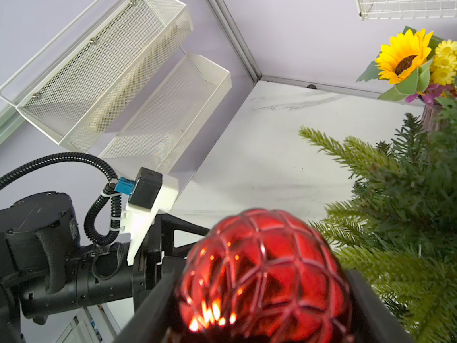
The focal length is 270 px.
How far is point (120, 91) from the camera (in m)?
0.465
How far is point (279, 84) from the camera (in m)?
0.826
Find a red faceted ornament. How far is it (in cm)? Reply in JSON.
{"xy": [262, 288], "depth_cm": 6.9}
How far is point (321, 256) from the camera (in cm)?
7.7
